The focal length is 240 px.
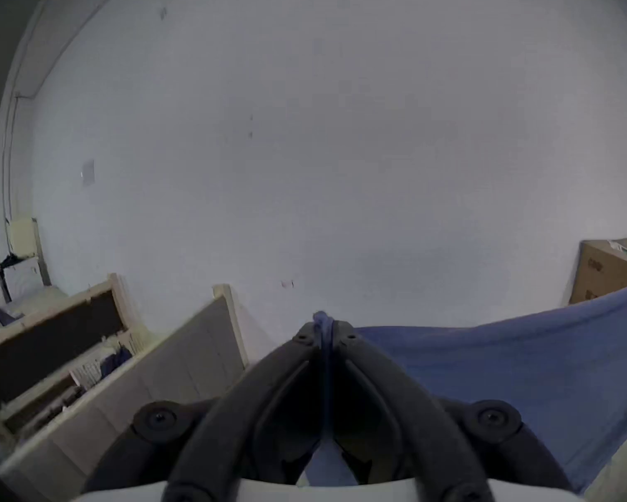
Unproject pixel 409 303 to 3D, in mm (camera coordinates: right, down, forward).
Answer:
(339, 193, 788)

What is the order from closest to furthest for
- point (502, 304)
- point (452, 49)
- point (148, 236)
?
point (452, 49) → point (502, 304) → point (148, 236)

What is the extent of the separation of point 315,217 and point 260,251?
0.250 m

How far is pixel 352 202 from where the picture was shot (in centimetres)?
73.5

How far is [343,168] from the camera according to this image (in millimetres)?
710

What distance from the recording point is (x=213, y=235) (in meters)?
0.887

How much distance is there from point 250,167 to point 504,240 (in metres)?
0.940

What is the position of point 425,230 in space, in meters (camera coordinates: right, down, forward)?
(0.363, -0.063, 0.707)

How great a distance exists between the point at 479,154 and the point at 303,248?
26.75 inches

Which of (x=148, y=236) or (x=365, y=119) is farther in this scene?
(x=148, y=236)

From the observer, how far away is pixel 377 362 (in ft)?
0.253

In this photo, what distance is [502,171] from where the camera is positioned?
0.587 m

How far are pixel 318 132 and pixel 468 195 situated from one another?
53.7 centimetres

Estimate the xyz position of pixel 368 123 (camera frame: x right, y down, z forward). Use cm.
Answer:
(17.1, -39.5, 65.0)

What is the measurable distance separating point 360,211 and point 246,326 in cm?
67.6

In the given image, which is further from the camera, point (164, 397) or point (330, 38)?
point (330, 38)

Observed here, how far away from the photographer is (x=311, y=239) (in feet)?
2.625

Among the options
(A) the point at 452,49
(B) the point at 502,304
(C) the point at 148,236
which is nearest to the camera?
(A) the point at 452,49

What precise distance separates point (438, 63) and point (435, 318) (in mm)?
900

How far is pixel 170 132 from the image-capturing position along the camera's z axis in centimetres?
80.7

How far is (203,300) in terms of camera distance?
0.996 m

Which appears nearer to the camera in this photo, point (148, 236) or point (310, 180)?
point (310, 180)

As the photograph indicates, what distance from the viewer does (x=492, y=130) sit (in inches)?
21.75
